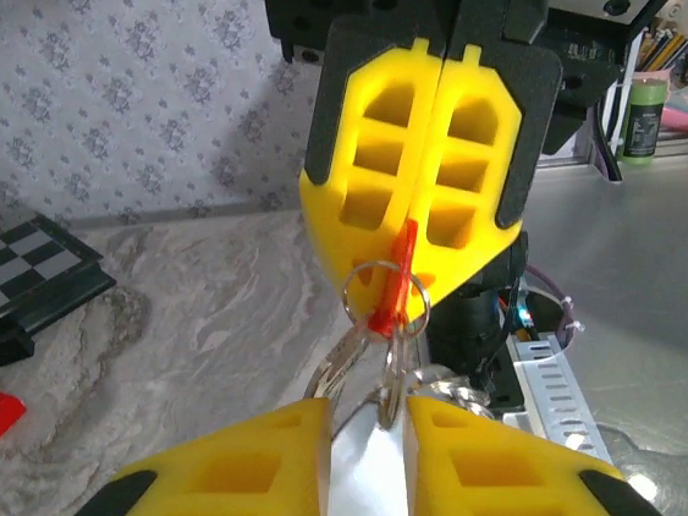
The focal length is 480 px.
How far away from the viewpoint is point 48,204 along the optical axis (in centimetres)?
76.6

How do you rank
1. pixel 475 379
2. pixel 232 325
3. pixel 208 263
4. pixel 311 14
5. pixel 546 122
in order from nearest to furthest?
pixel 546 122
pixel 311 14
pixel 475 379
pixel 232 325
pixel 208 263

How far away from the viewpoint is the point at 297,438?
0.075 metres

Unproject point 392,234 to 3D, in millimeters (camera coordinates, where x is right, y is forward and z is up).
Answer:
(11, 106, 5)

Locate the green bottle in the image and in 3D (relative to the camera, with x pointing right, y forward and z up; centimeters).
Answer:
[647, 116], at (40.4, 61.6, 18.8)

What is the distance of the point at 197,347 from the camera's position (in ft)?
1.597

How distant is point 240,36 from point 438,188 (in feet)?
1.931

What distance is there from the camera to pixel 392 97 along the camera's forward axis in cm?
10.8

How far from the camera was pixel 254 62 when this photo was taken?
0.626m

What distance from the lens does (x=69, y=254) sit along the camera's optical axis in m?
0.575

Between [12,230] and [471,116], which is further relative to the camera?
[12,230]

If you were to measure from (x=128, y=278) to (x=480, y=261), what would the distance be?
569 mm

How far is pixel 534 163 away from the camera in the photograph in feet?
0.338

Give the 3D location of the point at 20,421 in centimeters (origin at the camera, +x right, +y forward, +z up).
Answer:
(-29.2, 44.1, -14.7)

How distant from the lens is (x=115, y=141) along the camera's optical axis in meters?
0.697

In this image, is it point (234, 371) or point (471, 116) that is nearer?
point (471, 116)

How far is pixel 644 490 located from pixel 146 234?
0.620m

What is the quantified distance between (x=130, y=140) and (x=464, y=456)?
2.409 feet
